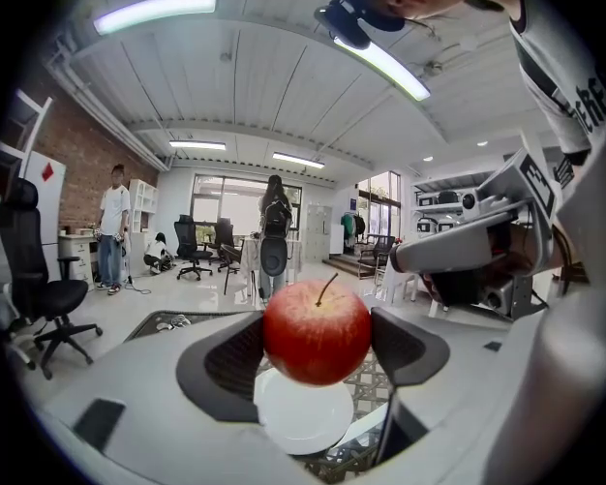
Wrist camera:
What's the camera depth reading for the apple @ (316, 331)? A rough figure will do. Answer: 8 centimeters
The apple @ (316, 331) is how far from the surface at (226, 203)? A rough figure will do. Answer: 448 centimeters
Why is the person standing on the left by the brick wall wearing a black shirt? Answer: The shirt is white, not black.
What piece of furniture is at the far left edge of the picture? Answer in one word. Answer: Chair
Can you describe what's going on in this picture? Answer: A robot gripper holds a red apple above a white plate in a bright, open room with office chairs and several people in the background.
